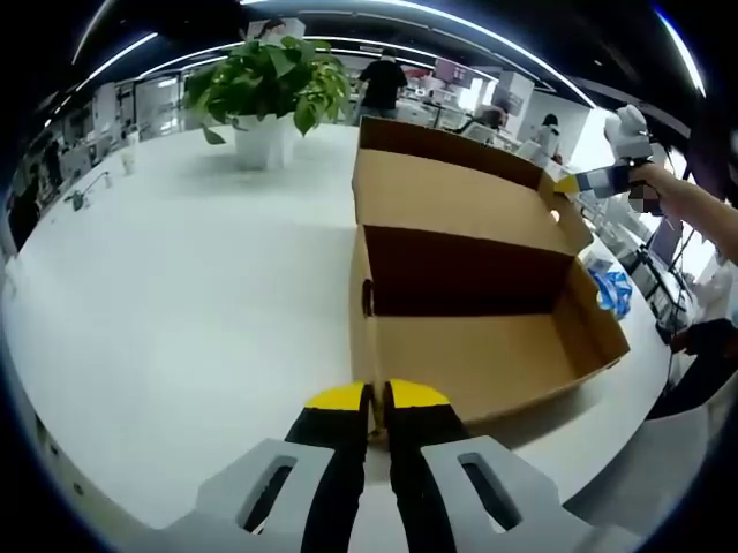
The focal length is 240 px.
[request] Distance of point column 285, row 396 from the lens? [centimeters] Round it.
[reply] Approximately 17 centimeters.
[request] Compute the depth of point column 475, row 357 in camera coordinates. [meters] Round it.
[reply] Maybe 0.21 meters.
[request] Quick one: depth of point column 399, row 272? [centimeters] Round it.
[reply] Approximately 22 centimeters.
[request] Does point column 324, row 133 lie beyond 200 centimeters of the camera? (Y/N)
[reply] N
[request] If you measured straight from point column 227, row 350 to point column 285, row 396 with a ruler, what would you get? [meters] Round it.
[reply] Roughly 0.07 meters in a straight line.
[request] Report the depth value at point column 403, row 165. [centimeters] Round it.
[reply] I'd estimate 26 centimeters.
